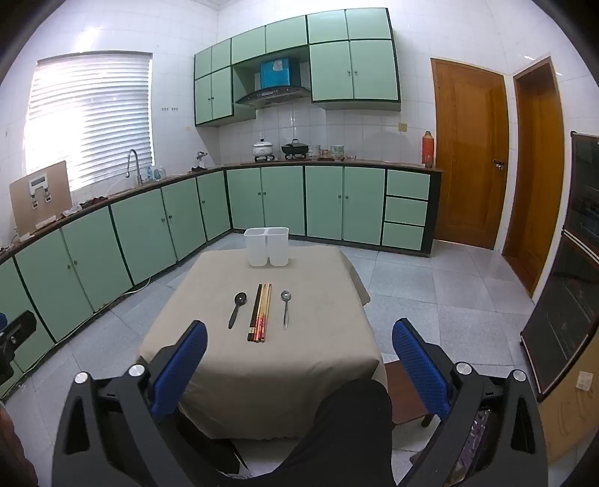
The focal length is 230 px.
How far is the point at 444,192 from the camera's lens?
2026mm

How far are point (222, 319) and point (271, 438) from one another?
1.720ft

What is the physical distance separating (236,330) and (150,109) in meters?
2.579

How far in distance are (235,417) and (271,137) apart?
2786 mm

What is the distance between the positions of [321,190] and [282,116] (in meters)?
1.191

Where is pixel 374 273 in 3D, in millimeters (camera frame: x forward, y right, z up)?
(1710, 580, -148)

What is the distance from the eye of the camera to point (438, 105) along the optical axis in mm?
1641

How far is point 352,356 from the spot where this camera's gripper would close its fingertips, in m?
0.388

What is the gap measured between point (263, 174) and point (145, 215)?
1202 millimetres

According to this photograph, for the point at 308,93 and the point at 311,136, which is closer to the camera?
the point at 308,93

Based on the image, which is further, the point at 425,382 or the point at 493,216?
the point at 493,216

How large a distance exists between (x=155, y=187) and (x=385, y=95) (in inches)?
81.58

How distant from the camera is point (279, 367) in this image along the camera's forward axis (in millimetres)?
442

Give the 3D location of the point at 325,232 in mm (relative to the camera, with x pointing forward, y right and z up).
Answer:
(2201, 247, 208)

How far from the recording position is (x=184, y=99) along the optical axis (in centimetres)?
207.7

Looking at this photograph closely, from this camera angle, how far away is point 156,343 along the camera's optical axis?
470 mm

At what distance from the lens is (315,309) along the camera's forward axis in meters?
0.602

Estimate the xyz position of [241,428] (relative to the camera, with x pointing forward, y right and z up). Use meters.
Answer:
(0.524, -0.172, -0.516)

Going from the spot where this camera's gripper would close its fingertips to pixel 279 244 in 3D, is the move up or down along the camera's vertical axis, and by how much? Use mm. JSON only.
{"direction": "up", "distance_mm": 70}

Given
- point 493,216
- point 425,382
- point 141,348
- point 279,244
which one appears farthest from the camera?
point 493,216

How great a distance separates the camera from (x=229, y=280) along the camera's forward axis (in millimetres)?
745

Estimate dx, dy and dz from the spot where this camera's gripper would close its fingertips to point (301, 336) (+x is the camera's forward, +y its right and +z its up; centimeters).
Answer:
(38.3, 0.3, -15.4)

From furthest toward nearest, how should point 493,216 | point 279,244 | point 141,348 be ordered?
point 493,216
point 279,244
point 141,348

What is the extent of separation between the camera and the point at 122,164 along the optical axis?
1636mm

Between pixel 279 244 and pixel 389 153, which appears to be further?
pixel 389 153

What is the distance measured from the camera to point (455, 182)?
75.80 inches

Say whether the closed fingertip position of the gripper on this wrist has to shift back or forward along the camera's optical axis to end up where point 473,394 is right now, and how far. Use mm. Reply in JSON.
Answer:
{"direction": "back", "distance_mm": 80}
